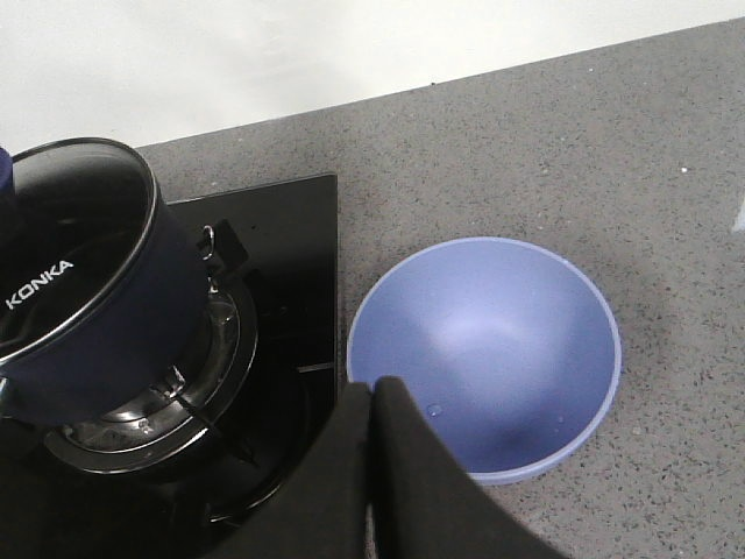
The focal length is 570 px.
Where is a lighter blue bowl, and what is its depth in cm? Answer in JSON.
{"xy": [497, 334], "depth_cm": 39.0}
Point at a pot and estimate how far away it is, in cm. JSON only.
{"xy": [105, 284], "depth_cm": 29.5}
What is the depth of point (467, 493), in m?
0.074
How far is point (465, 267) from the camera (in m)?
0.380
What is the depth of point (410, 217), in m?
0.482
